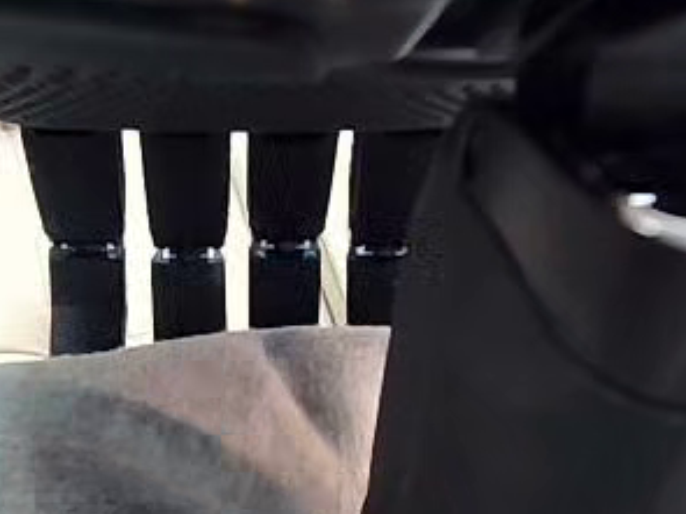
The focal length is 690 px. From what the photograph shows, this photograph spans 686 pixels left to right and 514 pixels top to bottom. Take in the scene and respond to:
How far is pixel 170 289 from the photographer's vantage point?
13.8 centimetres

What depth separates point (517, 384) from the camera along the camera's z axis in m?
0.05

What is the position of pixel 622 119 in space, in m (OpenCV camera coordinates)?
(0.020, -0.010, 0.054)

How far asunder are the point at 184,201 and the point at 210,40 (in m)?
0.08

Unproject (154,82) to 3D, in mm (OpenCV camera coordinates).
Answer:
(-20, -18, 71)

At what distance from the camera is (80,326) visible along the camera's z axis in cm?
13.0

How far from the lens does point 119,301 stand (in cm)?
13.4

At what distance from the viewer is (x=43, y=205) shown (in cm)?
12.4

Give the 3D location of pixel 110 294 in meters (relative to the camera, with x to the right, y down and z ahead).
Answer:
(-0.046, 0.007, 0.133)

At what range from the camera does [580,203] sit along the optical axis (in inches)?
1.90

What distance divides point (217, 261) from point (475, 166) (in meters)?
0.10

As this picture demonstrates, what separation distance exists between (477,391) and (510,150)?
0.02 meters

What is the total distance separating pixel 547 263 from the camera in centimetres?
5.1

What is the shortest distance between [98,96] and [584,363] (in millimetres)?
56

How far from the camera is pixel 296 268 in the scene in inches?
5.46

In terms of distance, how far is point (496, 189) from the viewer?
0.05 m

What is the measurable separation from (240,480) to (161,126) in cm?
4.6

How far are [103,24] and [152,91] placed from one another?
0.066ft
